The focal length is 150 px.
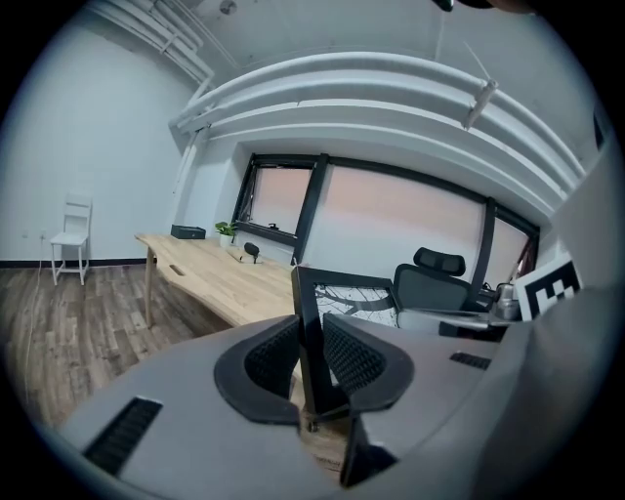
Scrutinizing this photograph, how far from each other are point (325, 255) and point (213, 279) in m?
1.008

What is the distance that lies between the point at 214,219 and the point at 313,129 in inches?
50.76

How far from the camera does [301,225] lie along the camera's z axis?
4.336 feet

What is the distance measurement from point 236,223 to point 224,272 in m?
1.188

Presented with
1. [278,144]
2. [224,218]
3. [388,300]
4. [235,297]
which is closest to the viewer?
[388,300]

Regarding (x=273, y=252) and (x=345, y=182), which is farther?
(x=273, y=252)

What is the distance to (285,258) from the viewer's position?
4.768 feet

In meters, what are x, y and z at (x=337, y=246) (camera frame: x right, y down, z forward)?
(0.239, -0.006, 1.328)

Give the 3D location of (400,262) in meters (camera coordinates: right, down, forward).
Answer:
(0.772, 0.130, 1.151)

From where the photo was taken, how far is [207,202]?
1.406 metres

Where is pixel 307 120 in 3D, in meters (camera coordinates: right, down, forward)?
(-0.035, -1.110, 1.056)

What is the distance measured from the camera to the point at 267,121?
1150mm

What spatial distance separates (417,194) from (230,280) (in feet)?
4.903

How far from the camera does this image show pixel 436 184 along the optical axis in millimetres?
1006

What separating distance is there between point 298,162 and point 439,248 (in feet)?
5.083

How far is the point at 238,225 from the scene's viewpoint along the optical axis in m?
1.599

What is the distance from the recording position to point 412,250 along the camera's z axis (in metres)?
1.118

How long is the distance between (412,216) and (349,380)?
1.390m

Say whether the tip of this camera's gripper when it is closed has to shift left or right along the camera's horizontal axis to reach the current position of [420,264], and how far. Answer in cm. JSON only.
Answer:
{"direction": "right", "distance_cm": 73.7}

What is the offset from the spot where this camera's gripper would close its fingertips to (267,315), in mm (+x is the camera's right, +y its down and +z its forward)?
(-136, 147, 286)

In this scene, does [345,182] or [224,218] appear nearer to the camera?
[345,182]

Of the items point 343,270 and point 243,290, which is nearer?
point 243,290

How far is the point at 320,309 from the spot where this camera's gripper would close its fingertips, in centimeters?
1.2

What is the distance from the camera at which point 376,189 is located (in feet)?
3.967

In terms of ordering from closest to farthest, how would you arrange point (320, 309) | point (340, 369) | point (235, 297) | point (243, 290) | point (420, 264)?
point (340, 369) → point (320, 309) → point (235, 297) → point (243, 290) → point (420, 264)

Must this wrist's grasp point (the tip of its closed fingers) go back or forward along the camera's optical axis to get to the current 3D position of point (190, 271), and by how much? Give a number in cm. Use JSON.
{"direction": "forward", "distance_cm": 37.5}

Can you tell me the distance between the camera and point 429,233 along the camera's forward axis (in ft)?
3.505
